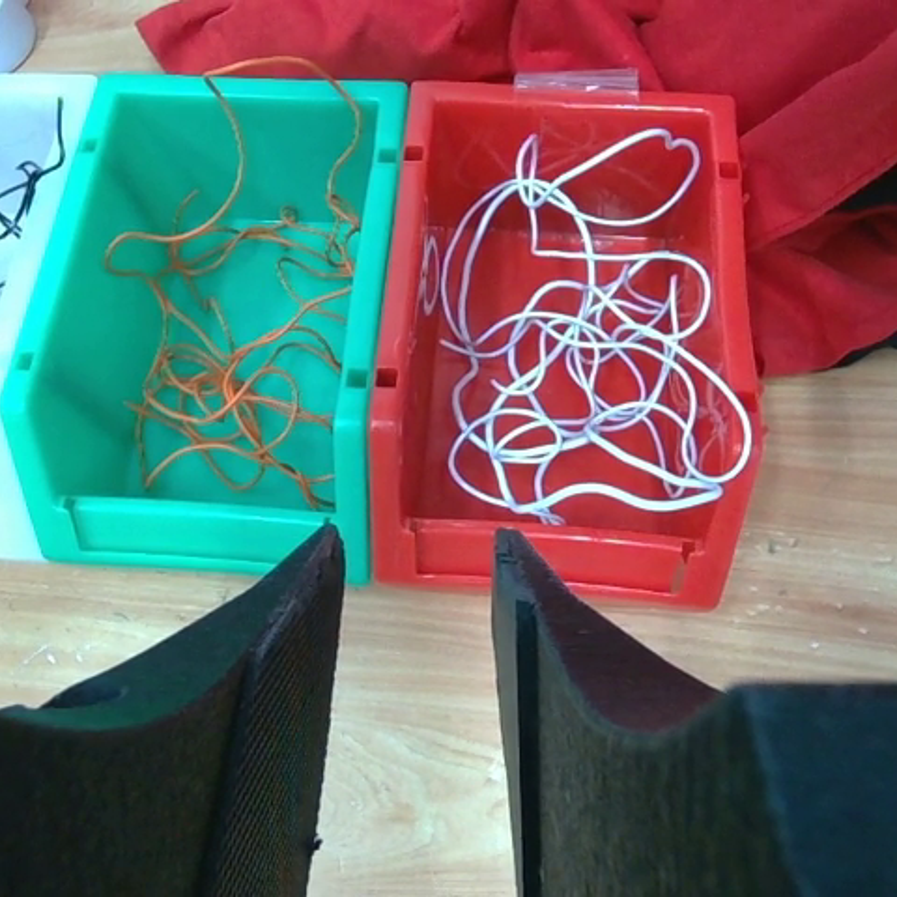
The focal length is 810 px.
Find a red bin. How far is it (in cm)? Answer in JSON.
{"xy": [632, 555], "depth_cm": 26.9}
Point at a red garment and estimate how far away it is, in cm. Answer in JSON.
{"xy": [853, 75], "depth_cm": 21.8}
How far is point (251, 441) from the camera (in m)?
0.323
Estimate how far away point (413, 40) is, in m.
0.360
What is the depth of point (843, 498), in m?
0.316
